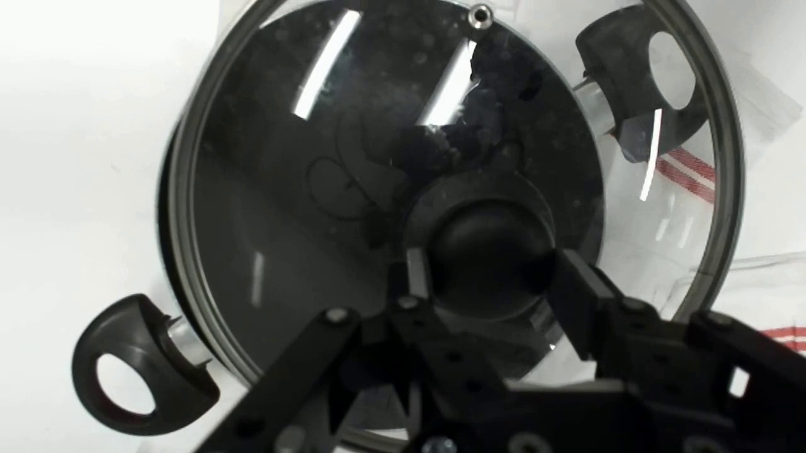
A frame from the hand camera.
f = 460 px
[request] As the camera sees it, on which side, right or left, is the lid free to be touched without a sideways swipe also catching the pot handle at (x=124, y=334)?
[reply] right
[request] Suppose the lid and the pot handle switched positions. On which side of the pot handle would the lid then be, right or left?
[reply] left
